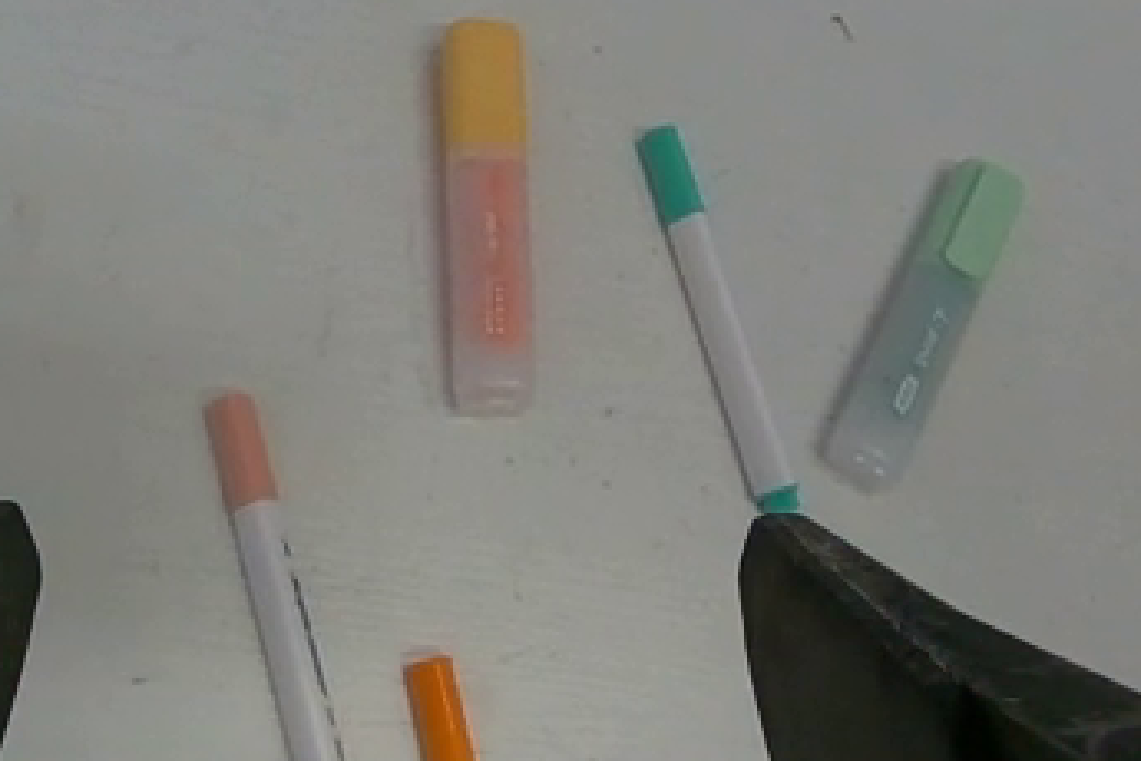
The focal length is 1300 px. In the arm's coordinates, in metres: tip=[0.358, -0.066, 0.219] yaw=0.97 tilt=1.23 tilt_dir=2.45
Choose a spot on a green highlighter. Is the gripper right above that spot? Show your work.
Green highlighter: at (897, 378)
Where the gripper would land: (221, 705)
Error right in the picture ≈ 0.193 m
Error up in the picture ≈ 0.098 m
Picture right, in the arm's axes = (cos(yaw), sin(yaw)) = (cos(0.97), sin(0.97)) = (0.565, 0.825)
Picture up, in the arm's axes = (-sin(yaw), cos(yaw)) = (-0.825, 0.565)
Move = error right × picture right + error up × picture up = 0.193 × (0.565, 0.825) + 0.098 × (-0.825, 0.565) = (0.028, 0.215) m
Goal = tip + move = (0.358, -0.066) + (0.028, 0.215) = (0.386, 0.149) m
Length of the move = √(0.028² + 0.215²) = 0.217 m
Lined up (within 0.02 m)? 0.217 ≥ 0.02, so no
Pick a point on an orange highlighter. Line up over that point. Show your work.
Orange highlighter: at (477, 57)
Where the gripper would land: (221, 705)
Error right in the picture ≈ 0.061 m
Error up in the picture ≈ 0.185 m
Picture right, in the arm's axes = (cos(yaw), sin(yaw)) = (cos(0.97), sin(0.97)) = (0.565, 0.825)
Picture up, in the arm's axes = (-sin(yaw), cos(yaw)) = (-0.825, 0.565)
Move = error right × picture right + error up × picture up = 0.061 × (0.565, 0.825) + 0.185 × (-0.825, 0.565) = (-0.118, 0.155) m
Goal = tip + move = (0.358, -0.066) + (-0.118, 0.155) = (0.240, 0.089) m
Length of the move = √((-0.118)² + 0.155²) = 0.195 m
Lined up before moving (within 0.02 m)? 0.195 ≥ 0.02, so no
